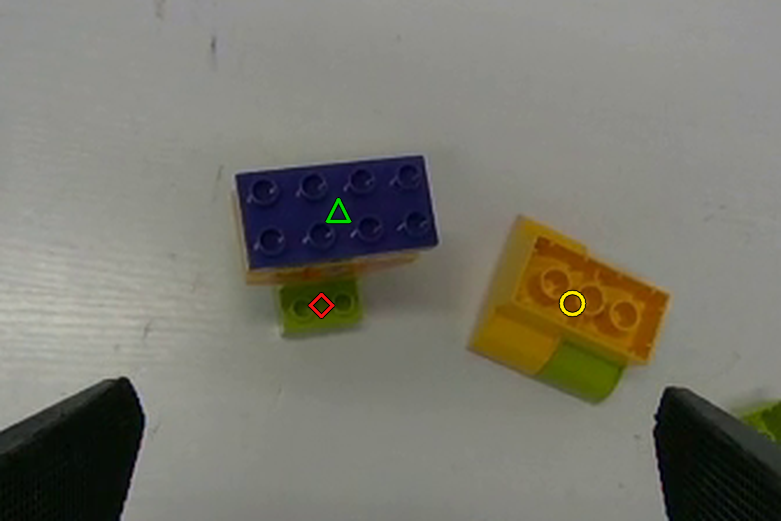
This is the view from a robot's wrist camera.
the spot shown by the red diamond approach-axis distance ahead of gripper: 0.141 metres.
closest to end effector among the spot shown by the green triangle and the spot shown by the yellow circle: The spot shown by the green triangle.
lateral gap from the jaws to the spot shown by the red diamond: Left: 0.038 metres.
